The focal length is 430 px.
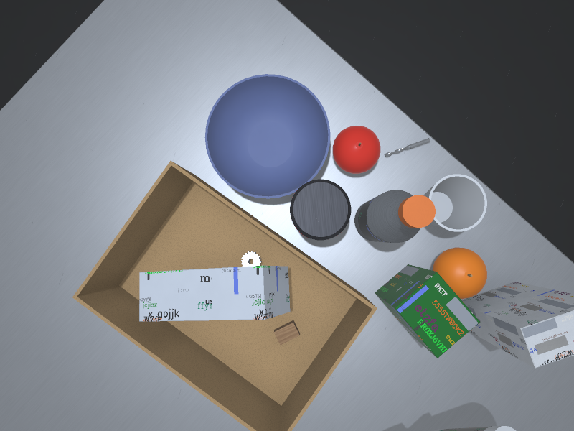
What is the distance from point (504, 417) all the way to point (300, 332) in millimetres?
308

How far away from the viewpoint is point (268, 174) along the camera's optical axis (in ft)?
2.044

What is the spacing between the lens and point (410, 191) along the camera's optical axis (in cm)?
62.1

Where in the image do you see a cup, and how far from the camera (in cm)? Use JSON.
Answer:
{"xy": [458, 202], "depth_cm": 59.7}

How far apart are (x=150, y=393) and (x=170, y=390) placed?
0.030m

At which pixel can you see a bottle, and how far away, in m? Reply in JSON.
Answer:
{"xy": [394, 216], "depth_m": 0.426}

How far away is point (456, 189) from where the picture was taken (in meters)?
0.580

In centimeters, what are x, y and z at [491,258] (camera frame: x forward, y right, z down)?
(61.2, 29.3, 6.2)

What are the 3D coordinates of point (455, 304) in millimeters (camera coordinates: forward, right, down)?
(481, 190, 100)

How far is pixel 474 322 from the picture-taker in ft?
1.573

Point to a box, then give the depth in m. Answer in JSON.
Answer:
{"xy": [526, 322], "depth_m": 0.443}

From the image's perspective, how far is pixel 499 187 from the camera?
1.294 meters

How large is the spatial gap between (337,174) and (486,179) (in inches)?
33.73

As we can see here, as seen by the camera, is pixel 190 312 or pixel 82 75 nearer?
pixel 190 312

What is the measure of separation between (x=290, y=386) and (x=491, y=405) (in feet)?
0.930

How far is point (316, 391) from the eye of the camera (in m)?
0.494

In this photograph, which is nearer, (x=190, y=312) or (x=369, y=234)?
(x=190, y=312)

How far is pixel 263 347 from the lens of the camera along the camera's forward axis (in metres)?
0.614

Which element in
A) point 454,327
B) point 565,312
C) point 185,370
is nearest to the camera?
point 565,312

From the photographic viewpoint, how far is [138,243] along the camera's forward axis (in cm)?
58.3
